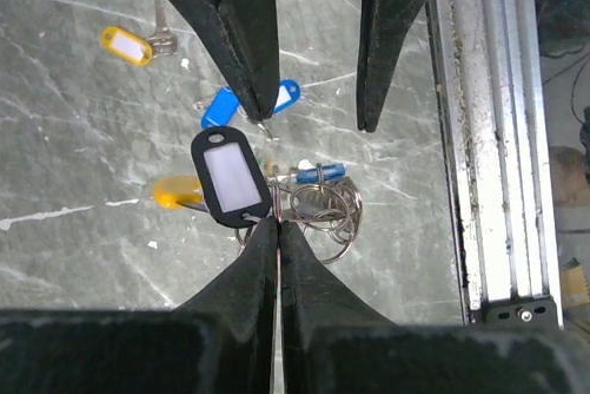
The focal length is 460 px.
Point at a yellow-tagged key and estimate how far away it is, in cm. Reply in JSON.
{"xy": [119, 41], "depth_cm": 41.1}
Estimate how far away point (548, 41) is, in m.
0.426
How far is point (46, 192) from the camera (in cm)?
42.7
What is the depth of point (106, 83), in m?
0.418
